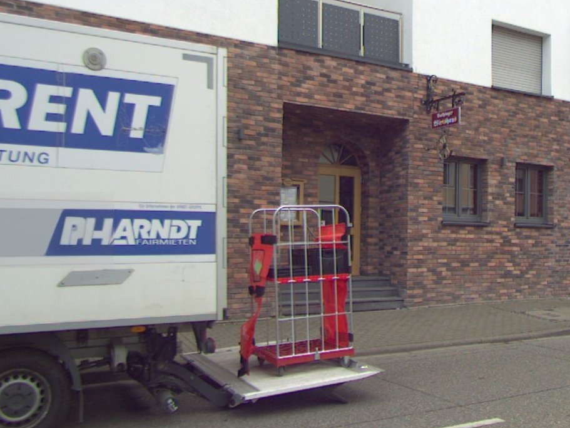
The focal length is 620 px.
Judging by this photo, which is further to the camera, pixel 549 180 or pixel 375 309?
pixel 549 180

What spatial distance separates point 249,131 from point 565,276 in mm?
7949

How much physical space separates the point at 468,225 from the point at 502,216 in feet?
2.92

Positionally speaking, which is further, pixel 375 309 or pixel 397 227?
pixel 397 227

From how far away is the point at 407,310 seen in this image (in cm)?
1041

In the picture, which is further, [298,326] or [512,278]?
[512,278]

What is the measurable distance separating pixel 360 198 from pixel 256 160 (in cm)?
298

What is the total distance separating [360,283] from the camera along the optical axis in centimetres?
1134

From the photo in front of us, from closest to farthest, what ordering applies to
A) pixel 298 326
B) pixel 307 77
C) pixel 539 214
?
pixel 298 326 < pixel 307 77 < pixel 539 214

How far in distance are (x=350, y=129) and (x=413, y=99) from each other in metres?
1.37

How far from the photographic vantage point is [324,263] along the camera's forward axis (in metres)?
5.93

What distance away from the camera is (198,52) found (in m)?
5.13

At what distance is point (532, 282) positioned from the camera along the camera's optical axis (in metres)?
12.7

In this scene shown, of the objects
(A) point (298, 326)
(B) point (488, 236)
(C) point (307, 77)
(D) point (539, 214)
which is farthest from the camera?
(D) point (539, 214)

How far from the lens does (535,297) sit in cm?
1182

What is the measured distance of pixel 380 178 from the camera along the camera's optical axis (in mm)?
12118

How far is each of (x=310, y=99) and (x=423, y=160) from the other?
2.48 m

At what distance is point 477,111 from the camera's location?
39.6 ft

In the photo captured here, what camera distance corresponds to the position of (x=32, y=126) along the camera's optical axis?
462 cm

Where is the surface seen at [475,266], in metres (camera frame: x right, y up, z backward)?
(3.86, -1.00, -12.03)

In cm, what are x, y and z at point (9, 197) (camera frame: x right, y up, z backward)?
(-189, 11, -458)

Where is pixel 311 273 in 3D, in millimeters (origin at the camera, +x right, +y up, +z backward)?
(272, -567, -6089)

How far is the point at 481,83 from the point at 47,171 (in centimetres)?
968
